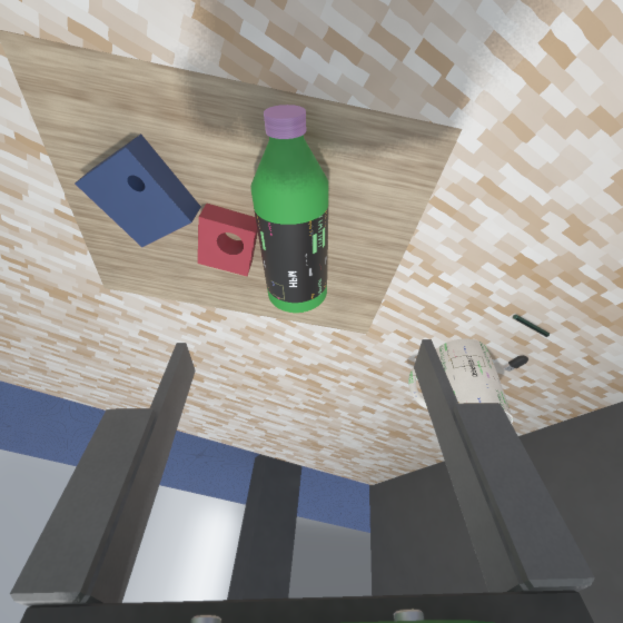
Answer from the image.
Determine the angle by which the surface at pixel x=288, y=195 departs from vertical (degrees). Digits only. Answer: 60
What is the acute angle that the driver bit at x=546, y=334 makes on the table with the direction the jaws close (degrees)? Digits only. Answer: 29
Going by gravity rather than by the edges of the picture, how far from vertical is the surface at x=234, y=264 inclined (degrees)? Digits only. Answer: 90
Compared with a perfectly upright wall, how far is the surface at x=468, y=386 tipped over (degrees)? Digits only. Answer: 1
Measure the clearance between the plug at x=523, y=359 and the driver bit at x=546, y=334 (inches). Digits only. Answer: 2
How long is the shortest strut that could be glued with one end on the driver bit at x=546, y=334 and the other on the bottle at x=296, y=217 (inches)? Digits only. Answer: 9
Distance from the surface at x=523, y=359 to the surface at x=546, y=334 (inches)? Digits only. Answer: 2
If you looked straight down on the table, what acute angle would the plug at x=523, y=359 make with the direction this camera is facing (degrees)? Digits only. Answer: 18
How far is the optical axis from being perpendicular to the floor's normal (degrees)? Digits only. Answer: 42
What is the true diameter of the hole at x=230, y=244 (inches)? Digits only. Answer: 1
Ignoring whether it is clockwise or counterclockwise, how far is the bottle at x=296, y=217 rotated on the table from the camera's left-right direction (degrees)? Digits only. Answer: 89
